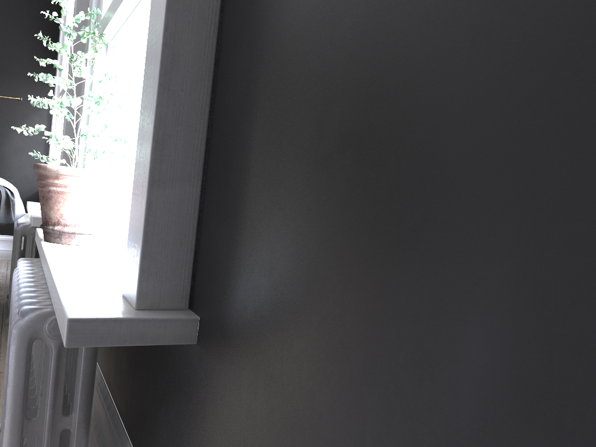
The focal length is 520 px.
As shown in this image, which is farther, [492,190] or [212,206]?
[212,206]

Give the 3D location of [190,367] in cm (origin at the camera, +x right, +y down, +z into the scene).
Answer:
(-27, 33, 129)

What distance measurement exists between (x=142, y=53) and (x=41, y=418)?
77.7 inches

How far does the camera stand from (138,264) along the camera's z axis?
1254mm

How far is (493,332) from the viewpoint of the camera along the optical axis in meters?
0.50

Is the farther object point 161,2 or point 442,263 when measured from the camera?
point 161,2

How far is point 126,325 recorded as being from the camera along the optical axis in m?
1.17

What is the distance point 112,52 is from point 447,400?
8.05ft

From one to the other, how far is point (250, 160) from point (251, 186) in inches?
2.2

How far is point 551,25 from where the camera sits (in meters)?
0.47

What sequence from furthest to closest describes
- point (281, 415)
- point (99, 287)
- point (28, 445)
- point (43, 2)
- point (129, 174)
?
point (43, 2), point (129, 174), point (28, 445), point (99, 287), point (281, 415)

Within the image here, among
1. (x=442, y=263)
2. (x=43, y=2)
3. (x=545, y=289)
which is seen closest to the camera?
(x=545, y=289)

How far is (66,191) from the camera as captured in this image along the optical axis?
2228 millimetres

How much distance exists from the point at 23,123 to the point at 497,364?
25.1ft

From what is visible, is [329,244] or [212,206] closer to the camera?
[329,244]

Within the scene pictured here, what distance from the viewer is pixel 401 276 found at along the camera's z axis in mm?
624

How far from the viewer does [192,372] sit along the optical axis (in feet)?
4.18

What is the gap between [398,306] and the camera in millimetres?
624

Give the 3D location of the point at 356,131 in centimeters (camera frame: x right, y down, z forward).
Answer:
(8, -15, 73)

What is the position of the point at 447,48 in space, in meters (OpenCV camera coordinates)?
(0.17, -0.21, 0.59)

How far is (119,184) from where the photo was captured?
2.82 meters

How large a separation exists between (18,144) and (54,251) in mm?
5712

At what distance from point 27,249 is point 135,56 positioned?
2.10 m
